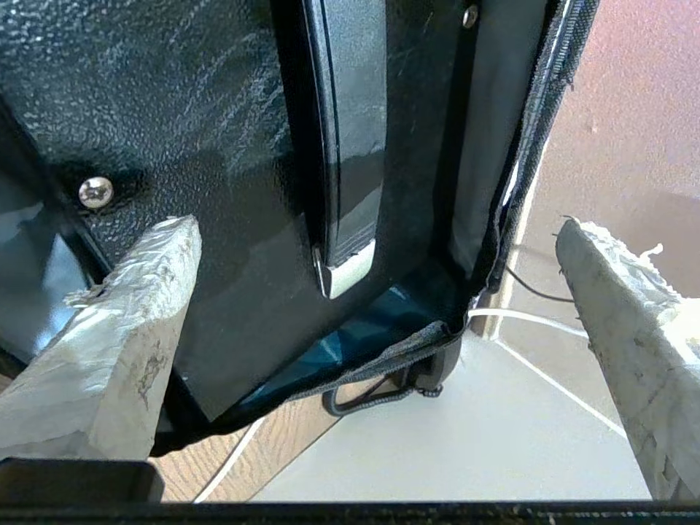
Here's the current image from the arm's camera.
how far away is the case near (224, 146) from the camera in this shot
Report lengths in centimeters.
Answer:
13.8
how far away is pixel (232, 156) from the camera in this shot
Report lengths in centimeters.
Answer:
14.2
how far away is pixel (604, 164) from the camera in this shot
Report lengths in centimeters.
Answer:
40.0
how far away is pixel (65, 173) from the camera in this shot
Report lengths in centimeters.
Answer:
11.1
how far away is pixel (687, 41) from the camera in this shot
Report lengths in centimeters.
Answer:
31.1
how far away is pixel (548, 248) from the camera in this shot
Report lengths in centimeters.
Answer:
49.4
